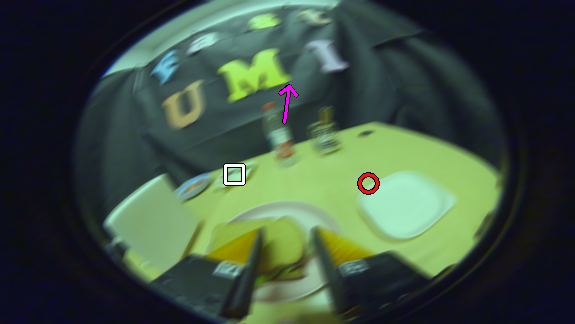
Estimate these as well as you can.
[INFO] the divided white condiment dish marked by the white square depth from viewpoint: 51.9 cm
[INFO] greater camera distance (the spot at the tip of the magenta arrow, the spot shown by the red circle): the spot at the tip of the magenta arrow
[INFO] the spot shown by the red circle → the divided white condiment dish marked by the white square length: 45.4 cm
